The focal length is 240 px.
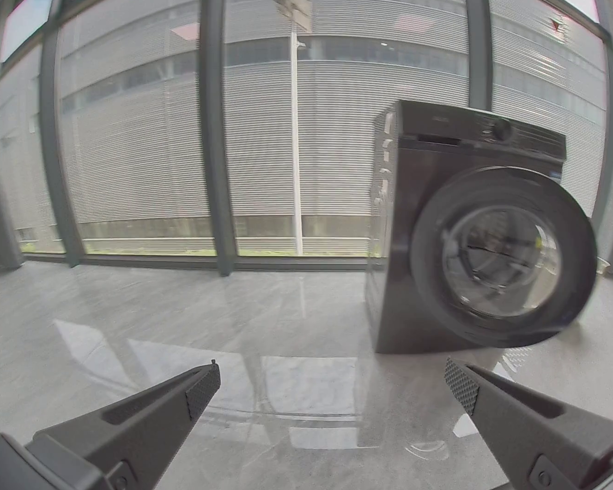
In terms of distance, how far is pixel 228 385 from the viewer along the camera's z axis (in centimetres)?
71.7

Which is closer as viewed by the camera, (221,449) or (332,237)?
(221,449)

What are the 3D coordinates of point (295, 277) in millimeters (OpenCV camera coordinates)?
(-65, 188, 1385)

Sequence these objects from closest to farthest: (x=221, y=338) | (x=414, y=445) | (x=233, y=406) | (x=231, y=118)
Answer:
(x=414, y=445) → (x=233, y=406) → (x=221, y=338) → (x=231, y=118)

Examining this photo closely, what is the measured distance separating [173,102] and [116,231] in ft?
3.429

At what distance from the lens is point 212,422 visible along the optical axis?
585mm

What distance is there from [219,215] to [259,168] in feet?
1.127

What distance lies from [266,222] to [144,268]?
965mm

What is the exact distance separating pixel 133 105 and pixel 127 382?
4.933ft

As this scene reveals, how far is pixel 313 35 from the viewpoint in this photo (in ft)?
3.328

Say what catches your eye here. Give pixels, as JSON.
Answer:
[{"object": "machine", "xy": [474, 234]}]

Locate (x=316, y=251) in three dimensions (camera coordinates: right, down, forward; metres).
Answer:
(0.063, 0.039, 1.495)

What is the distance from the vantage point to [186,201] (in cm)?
142.3

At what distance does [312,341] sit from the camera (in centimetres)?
90.6

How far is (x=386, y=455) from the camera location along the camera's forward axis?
47.7 cm

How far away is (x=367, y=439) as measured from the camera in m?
0.528

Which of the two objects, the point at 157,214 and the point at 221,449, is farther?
the point at 157,214

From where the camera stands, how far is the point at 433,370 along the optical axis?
717 millimetres
